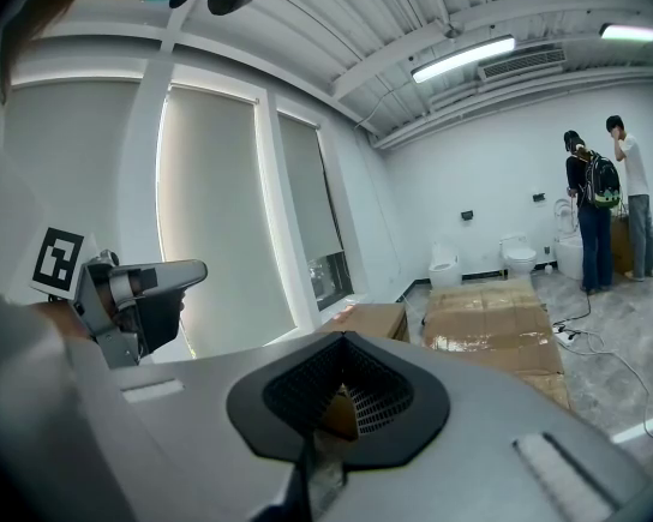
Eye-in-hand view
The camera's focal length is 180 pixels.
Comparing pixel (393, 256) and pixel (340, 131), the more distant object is pixel (393, 256).
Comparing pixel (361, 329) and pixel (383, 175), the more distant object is pixel (383, 175).
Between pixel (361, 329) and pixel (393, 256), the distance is 1.6 meters.
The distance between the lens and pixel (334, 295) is 2.0 meters.
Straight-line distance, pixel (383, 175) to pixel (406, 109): 1.1 meters.
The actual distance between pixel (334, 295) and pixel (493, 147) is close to 3.0 meters.
